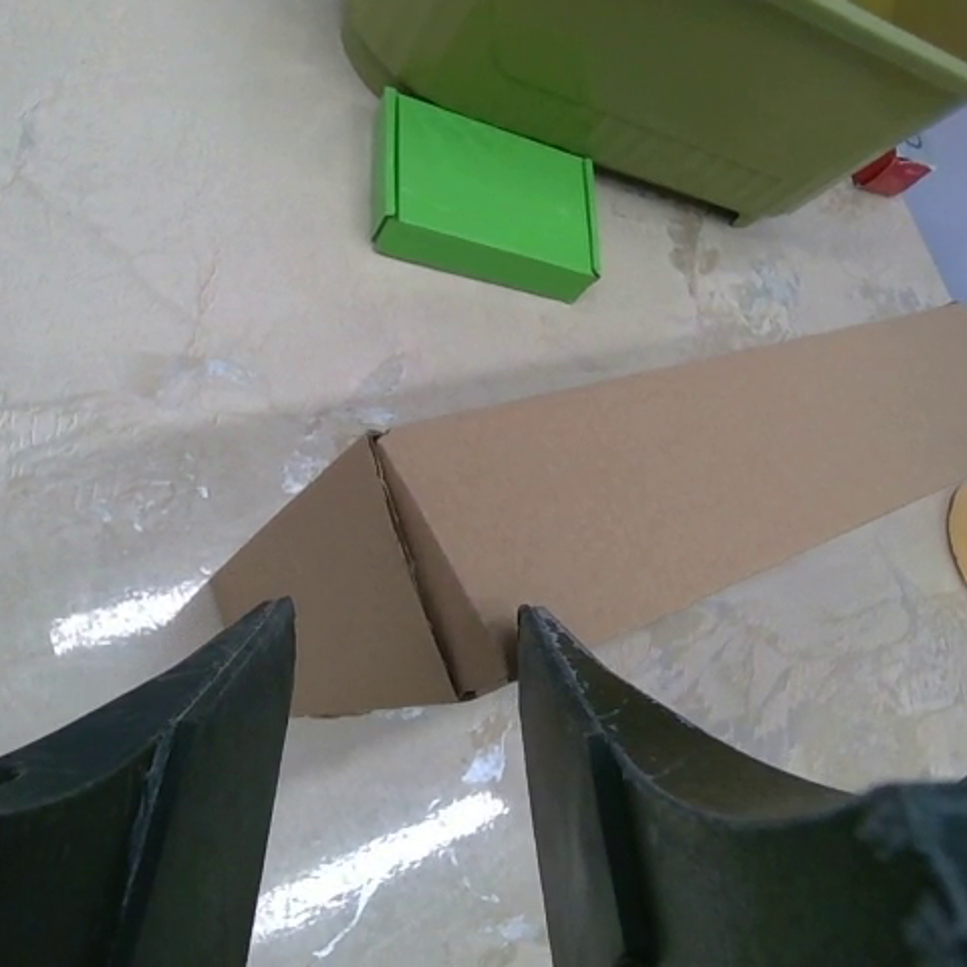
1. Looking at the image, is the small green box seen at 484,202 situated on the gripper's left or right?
Right
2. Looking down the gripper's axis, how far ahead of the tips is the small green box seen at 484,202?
About 31.0 centimeters
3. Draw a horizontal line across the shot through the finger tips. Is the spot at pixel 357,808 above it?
No
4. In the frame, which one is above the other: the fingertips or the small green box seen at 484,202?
The small green box seen at 484,202
